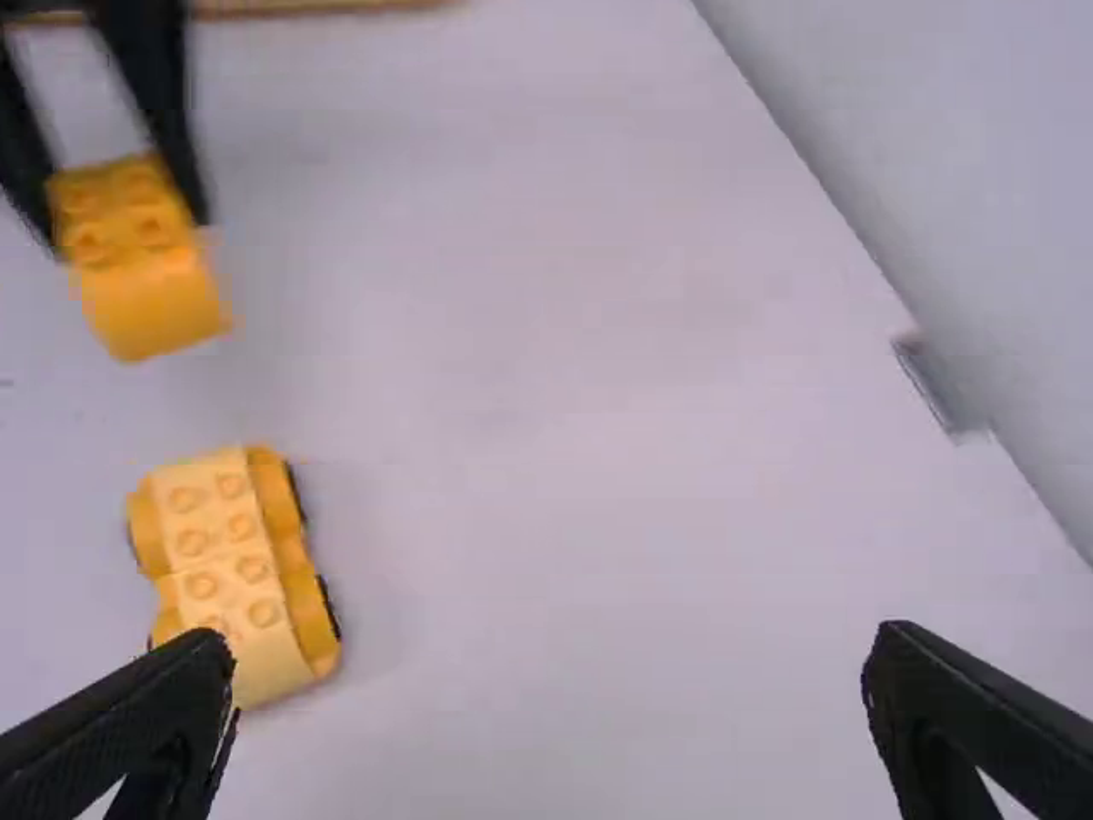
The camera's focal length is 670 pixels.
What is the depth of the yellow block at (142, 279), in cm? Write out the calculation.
True size: about 5.5 cm
Endpoints: (99, 166), (170, 351)
Size in pixels = sqrt((170 - 99)^2 + (351 - 166)^2) = 198 px
Depth = focal length * true size / size in pixels = 670 * 5.5 / 198 = 18.6 cm
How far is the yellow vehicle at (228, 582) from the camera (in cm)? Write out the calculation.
True size: about 8.8 cm
Endpoints: (191, 462), (265, 700)
Size in pixels = sqrt((265 - 191)^2 + (700 - 462)^2) = 249 px
Depth = focal length * true size / size in pixels = 670 * 8.8 / 249 = 23.7 cm
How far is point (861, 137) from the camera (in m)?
0.44
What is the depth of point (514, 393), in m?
0.32
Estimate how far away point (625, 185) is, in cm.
40.6
